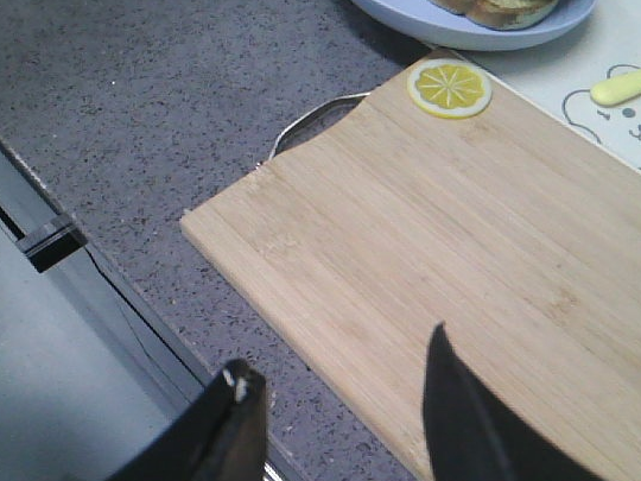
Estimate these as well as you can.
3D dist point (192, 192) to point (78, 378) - 95.8cm
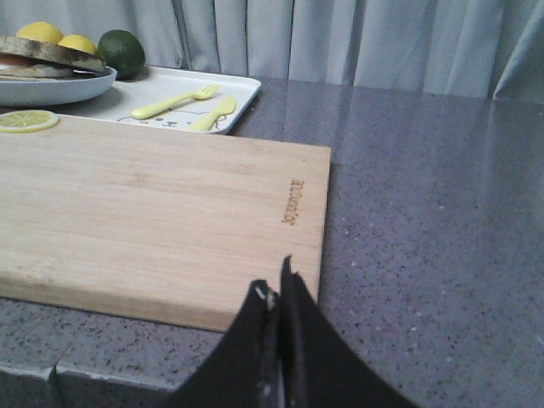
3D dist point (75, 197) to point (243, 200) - 11.5cm
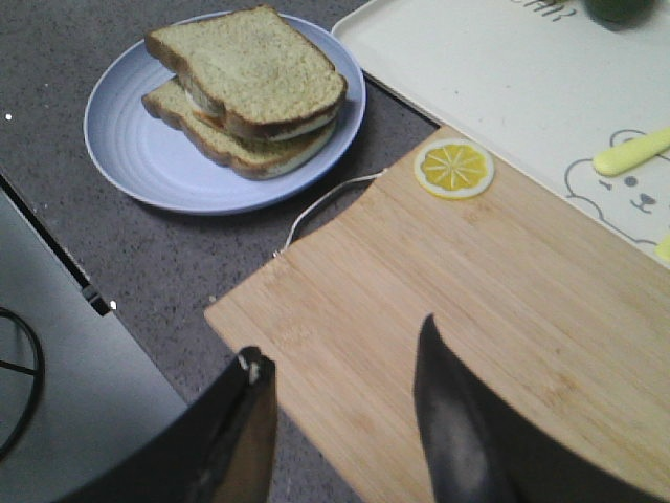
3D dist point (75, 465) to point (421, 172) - 109.0cm
